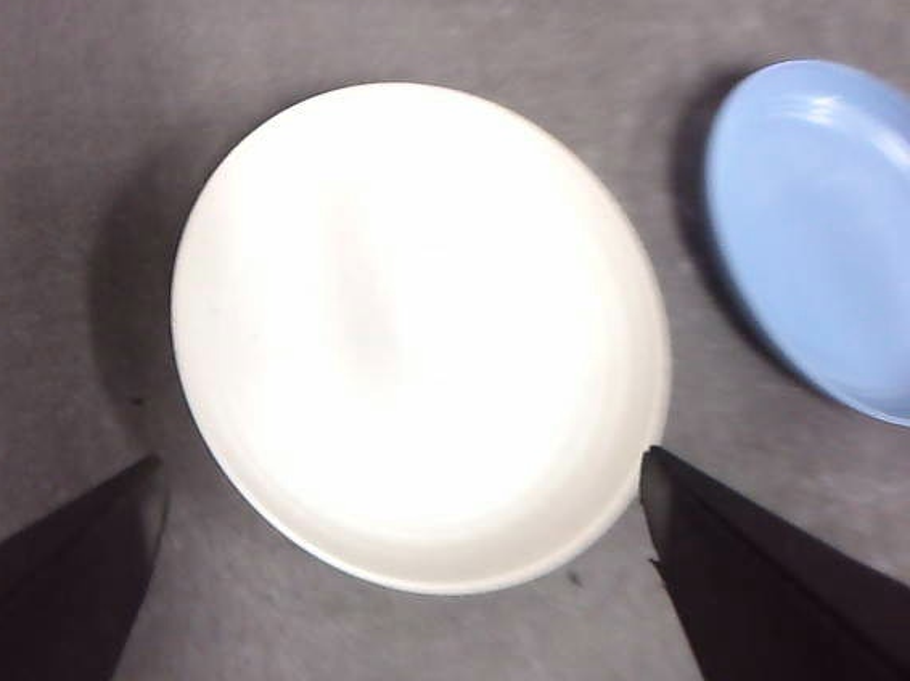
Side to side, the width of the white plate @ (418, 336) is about 20.2 centimeters.
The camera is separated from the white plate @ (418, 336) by 30.7 centimeters.
